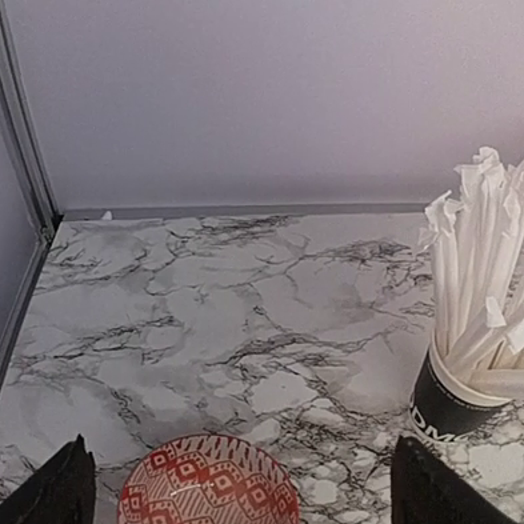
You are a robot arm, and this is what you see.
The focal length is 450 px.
Q1. If the next step is grabbing the cup, which way, left or right in the camera image, should the gripper head?
a: left
b: right
A1. b: right

Q2. Would you agree or disagree that, from the camera's view, the cup is not on the gripper's left?
a: agree
b: disagree
A2. a: agree

